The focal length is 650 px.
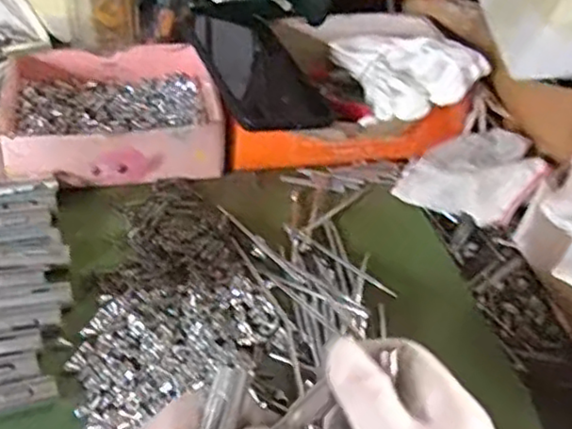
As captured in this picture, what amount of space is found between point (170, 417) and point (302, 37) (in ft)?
1.355

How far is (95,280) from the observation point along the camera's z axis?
446 millimetres

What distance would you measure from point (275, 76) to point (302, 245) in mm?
242

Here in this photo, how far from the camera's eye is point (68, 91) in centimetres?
57.3

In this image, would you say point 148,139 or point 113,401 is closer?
point 113,401

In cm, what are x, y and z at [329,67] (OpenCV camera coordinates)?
(3.7, -13.6, 63.4)

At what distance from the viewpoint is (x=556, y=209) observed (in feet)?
1.373

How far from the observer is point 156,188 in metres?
0.513

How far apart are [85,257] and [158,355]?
106 millimetres

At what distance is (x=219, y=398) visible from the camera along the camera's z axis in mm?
315

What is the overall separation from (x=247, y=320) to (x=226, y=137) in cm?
16.1

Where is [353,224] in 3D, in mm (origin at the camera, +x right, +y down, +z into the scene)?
(48, 8, 503)

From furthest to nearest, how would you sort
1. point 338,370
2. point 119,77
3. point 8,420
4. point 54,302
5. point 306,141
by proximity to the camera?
point 119,77
point 306,141
point 54,302
point 8,420
point 338,370

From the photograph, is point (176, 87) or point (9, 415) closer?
point (9, 415)

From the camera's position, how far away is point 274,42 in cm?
61.8

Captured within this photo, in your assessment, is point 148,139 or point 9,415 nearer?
point 9,415

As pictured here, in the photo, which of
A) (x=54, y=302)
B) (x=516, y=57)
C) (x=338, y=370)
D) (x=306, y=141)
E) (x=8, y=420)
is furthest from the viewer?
(x=306, y=141)

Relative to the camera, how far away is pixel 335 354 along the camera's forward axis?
0.991 feet

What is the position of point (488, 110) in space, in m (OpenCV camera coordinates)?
(0.148, -0.077, 0.532)

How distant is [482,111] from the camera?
0.538m

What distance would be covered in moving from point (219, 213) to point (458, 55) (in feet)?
0.668

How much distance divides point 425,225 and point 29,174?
0.302 meters

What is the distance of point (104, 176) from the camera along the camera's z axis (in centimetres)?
50.9
